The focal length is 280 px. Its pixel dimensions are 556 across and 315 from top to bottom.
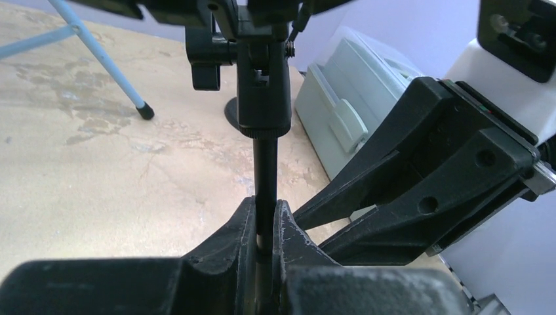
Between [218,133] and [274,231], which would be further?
[218,133]

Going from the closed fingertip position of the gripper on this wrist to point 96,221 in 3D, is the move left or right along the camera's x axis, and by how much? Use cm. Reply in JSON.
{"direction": "left", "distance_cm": 19.6}

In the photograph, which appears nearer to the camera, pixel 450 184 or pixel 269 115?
pixel 269 115

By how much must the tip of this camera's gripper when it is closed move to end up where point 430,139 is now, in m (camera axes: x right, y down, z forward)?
(0.091, -0.035, 0.010)

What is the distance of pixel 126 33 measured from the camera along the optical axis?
0.583 metres

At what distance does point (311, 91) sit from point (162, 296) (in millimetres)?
609

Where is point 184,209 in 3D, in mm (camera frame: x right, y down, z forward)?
(-127, 66, 369)

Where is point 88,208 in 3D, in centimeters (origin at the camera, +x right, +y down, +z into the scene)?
(-21.7, 5.6, 31.4)

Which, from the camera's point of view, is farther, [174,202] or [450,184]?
[174,202]

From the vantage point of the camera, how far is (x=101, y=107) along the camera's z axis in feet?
1.380

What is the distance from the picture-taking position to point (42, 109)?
37.2 cm

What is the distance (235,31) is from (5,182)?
352 mm

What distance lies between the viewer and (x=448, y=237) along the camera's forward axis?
0.570 ft

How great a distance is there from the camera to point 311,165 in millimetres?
563

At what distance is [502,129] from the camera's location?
0.129m

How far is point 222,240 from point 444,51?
2.188 ft

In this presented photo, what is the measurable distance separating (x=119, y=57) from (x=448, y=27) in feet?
2.158

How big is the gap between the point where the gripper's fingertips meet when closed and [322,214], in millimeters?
43

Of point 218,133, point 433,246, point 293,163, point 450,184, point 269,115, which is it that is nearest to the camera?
point 269,115

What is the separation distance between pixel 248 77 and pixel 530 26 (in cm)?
11.8

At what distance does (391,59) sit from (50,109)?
567 mm

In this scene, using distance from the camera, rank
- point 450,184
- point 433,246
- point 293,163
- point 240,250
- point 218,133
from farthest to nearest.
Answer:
1. point 293,163
2. point 218,133
3. point 433,246
4. point 450,184
5. point 240,250

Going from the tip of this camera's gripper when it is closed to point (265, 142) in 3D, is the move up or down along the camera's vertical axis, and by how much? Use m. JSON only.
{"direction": "up", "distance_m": 0.031}

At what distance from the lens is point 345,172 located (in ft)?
0.560

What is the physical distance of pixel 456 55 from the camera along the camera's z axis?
57.3 centimetres

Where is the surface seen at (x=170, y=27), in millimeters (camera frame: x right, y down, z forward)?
(-250, -295, 635)

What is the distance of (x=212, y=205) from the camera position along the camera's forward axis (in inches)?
15.48
